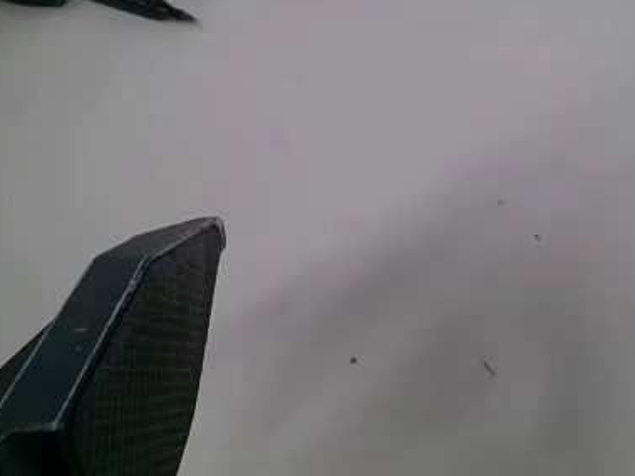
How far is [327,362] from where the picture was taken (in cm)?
17.8

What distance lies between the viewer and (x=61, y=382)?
0.205 ft

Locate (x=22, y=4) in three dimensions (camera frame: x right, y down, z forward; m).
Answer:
(-0.133, -0.105, 0.299)

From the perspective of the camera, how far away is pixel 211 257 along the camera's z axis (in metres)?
0.100

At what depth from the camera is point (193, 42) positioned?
0.901 ft

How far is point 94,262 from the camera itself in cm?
7.7

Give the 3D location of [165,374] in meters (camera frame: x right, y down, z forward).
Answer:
(-0.018, 0.016, 0.080)

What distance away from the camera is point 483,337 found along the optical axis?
0.588ft

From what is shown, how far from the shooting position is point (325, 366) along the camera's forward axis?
0.177 m

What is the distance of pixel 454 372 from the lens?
0.175 meters

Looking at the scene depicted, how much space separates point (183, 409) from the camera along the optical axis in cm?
8.6

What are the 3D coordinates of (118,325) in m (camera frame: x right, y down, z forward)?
(-0.020, 0.009, 0.069)
